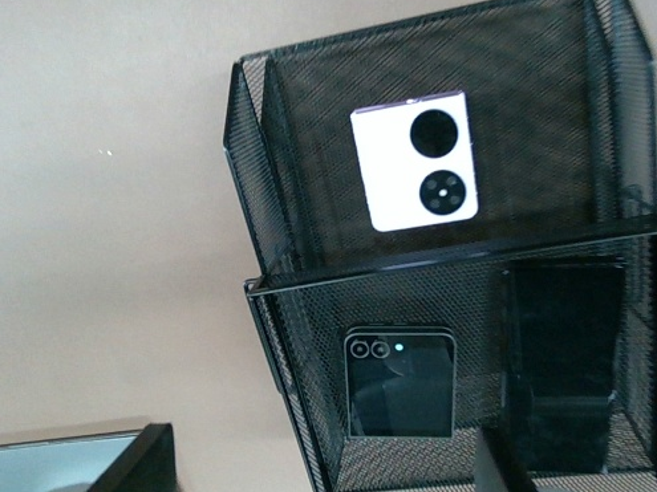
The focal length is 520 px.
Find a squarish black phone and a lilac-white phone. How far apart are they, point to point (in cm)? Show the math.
Squarish black phone: at (400, 383), depth ≈ 34.5 cm
Lilac-white phone: at (416, 181), depth ≈ 35.1 cm
Offset across the image ≈ 13.8 cm
Depth offset = 35.1 - 34.5 = 0.6 cm
Total distance = √(offset across the image² + depth offset²) = √(13.8² + 0.6²) = 13.8 cm
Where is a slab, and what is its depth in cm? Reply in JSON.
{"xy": [559, 345], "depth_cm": 31.9}
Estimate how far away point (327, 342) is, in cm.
43.2
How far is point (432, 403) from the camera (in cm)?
34.8
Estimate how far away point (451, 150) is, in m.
0.339
